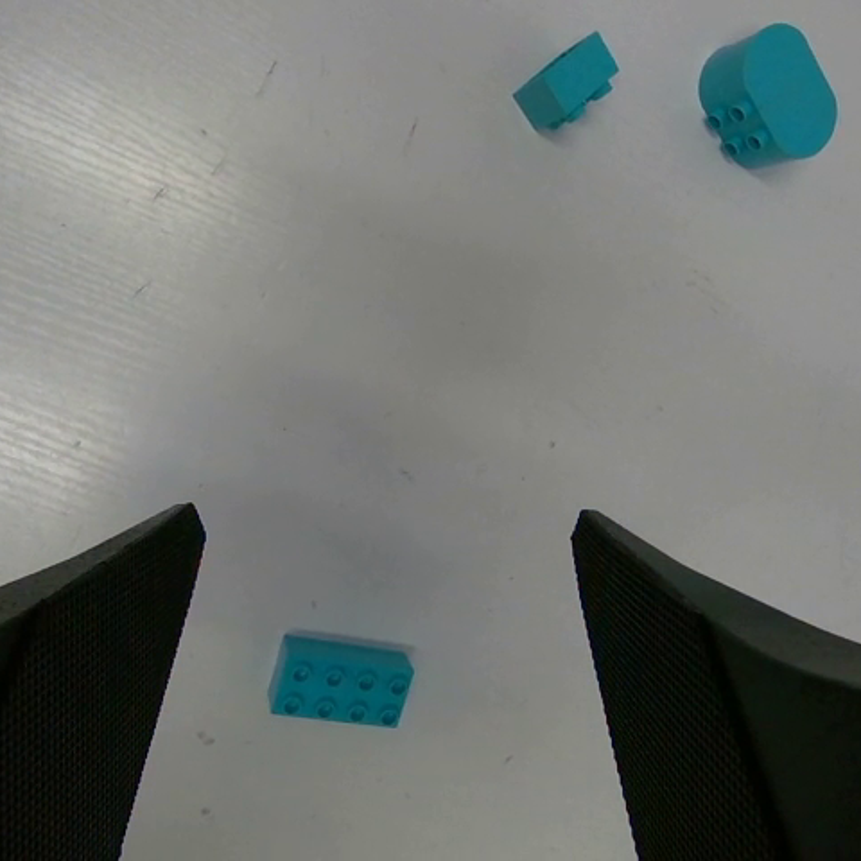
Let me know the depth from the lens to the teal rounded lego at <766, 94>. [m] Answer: 0.313 m
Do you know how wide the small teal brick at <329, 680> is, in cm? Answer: 3.7 cm
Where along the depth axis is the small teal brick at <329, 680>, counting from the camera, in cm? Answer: 32.4 cm
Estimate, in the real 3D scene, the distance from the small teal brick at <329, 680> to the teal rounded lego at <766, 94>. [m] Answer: 0.333 m
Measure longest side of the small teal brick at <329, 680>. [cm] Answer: 6.3 cm
